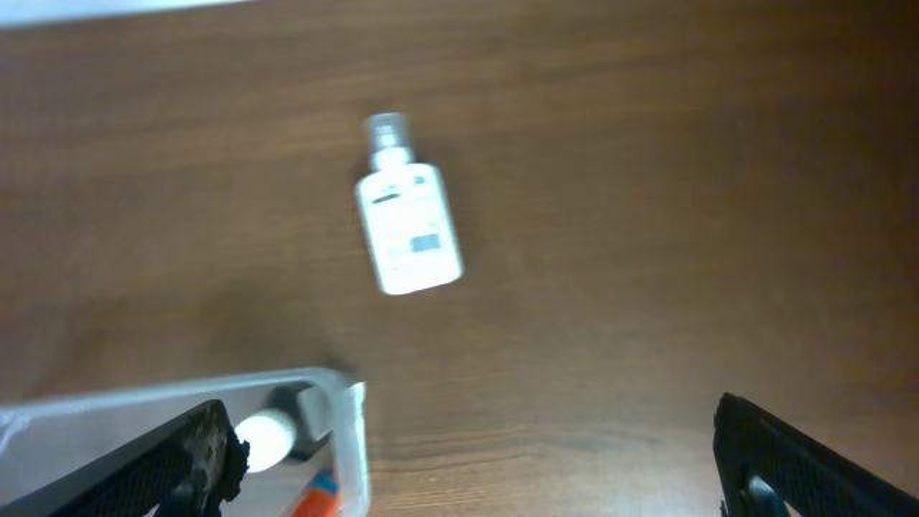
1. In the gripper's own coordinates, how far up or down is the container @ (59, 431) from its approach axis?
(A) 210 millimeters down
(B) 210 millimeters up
A
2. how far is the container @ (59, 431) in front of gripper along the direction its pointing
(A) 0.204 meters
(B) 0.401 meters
A
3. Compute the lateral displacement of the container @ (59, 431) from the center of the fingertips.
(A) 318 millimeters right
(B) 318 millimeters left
B
